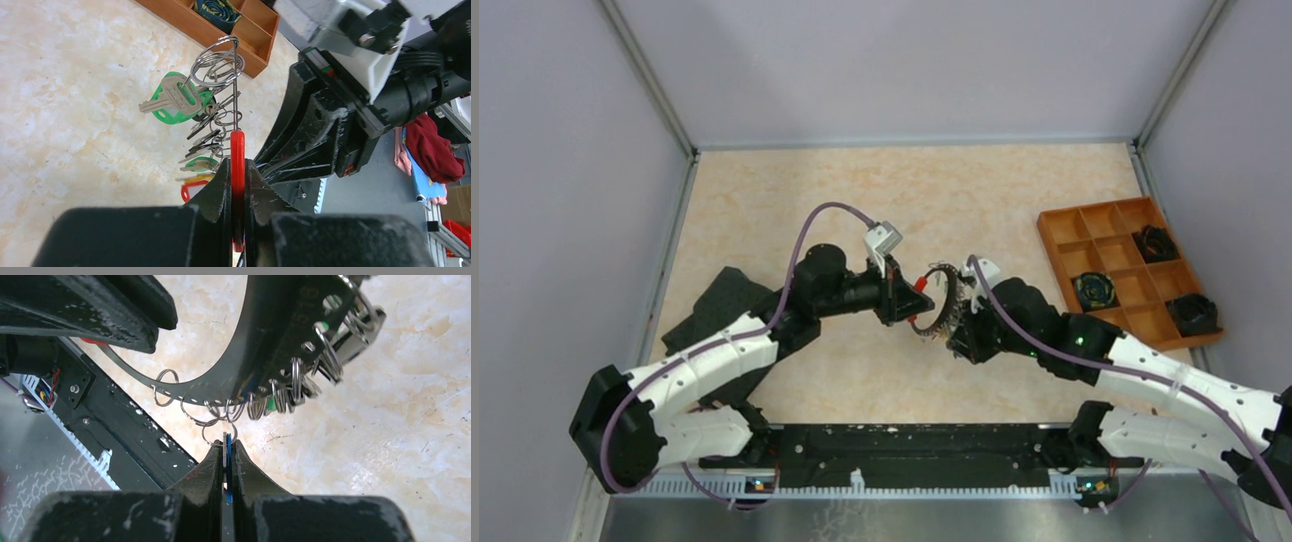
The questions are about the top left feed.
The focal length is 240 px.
### From where this photo was taken, how far away is the surface at (x=83, y=183) (centimeters)? A rough figure will do.
28 centimeters

### Find the distance between the surface at (x=35, y=61) and the camera. Use centimeters. A rough figure will do.
30 centimeters

### Could you figure out which of the surface at (x=435, y=132) and the surface at (x=129, y=183) is farther away?
The surface at (x=435, y=132)

### Which one's further back, the surface at (x=54, y=65) or the surface at (x=203, y=45)?
The surface at (x=203, y=45)

### Distance of the surface at (x=388, y=63) from the lens (centimeters)? A rough figure will do.
13 centimeters

### How far off is the surface at (x=203, y=45) from the surface at (x=129, y=183) (centimeters)? A rough figure will do.
29 centimeters

